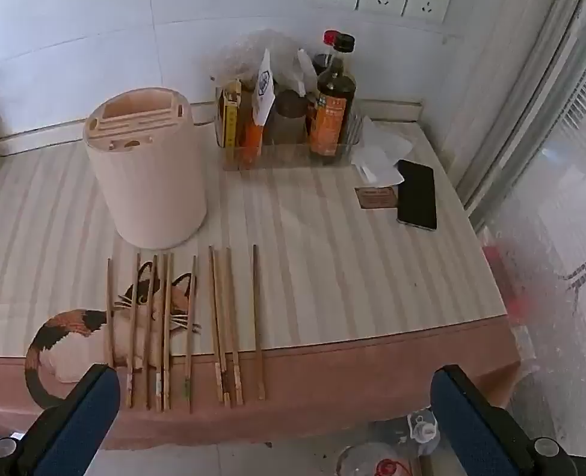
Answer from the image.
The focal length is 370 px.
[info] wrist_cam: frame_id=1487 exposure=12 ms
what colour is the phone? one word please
black

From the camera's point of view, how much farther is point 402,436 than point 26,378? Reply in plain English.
I'd say 50.7cm.

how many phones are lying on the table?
there is one phone on the table.

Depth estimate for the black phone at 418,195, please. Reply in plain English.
Its depth is about 66.2cm.

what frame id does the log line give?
frame id 1487

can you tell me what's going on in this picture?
a gripper is over a pale table with a row of loose chopsticks, a pinkish container, a clear bin of bottles and packets, and a phone.

